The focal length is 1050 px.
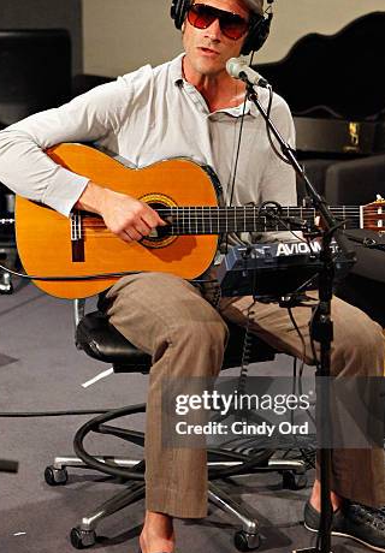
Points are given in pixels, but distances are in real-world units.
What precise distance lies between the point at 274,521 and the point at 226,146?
1010 millimetres

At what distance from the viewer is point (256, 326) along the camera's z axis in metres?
2.64

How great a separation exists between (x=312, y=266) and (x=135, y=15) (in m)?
4.55

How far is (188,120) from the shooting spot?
2.76 m

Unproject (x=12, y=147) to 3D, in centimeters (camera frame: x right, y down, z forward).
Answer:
(-46, -33, 268)

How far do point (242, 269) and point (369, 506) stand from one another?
2.58ft

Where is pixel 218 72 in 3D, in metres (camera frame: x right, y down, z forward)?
(0.07, -0.54, 2.76)

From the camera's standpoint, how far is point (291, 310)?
263cm

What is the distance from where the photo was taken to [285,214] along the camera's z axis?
2.62 metres

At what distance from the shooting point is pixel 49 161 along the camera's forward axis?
2.66 m

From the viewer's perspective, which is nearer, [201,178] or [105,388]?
[201,178]

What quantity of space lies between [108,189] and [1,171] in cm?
28

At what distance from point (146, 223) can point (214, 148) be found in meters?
0.33

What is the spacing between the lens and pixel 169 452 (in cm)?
235

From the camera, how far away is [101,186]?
8.69 feet

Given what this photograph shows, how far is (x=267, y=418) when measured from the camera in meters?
3.31

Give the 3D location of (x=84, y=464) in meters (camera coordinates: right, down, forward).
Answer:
(-0.30, 0.52, 2.90)

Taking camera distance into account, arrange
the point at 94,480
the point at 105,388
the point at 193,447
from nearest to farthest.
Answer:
the point at 193,447
the point at 94,480
the point at 105,388

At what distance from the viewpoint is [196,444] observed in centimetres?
234

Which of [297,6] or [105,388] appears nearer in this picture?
[105,388]

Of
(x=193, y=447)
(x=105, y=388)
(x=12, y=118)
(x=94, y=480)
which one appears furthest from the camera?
(x=12, y=118)

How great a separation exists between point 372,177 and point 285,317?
2131mm

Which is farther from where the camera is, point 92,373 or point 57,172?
point 92,373
